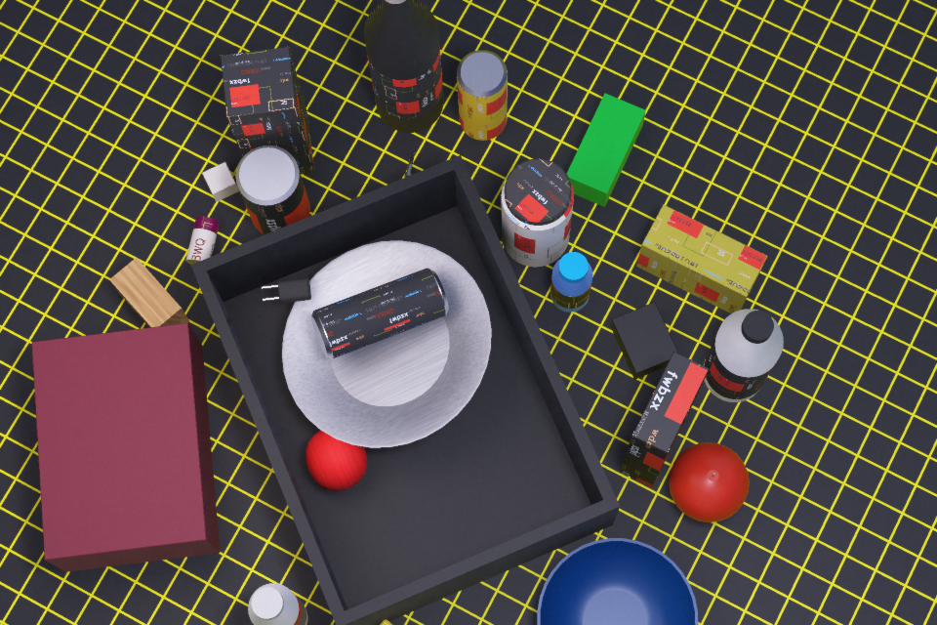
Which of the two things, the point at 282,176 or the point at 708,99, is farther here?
the point at 708,99

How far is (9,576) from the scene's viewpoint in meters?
1.897

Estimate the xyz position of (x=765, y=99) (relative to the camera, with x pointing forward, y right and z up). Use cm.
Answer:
(202.4, 33.1, 23.8)

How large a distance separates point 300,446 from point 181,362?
162 mm

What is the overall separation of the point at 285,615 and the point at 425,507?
21.4 centimetres

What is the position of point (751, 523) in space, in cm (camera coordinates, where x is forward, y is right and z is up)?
(189.8, 29.5, -22.1)

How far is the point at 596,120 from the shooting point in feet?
6.473

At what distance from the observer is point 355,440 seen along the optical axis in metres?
1.858

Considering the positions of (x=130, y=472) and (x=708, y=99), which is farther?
(x=708, y=99)

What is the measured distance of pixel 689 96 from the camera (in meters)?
2.027

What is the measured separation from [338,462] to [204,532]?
6.00 inches

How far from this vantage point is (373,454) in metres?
1.922

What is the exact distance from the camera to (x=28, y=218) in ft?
6.568

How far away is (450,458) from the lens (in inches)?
75.56

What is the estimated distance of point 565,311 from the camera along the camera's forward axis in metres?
1.960

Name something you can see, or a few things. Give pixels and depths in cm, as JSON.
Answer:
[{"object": "bottle", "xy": [276, 606], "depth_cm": 174.0}, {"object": "box", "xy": [700, 260], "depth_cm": 189.3}]

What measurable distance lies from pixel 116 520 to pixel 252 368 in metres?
0.232
